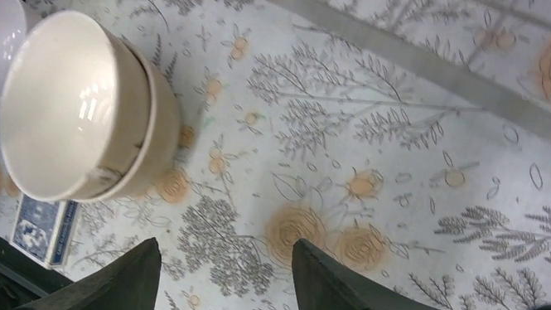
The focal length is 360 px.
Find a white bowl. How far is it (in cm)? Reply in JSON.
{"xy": [75, 95], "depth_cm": 27.8}
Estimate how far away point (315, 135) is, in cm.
23.3
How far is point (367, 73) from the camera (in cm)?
22.0
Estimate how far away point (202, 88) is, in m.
0.277
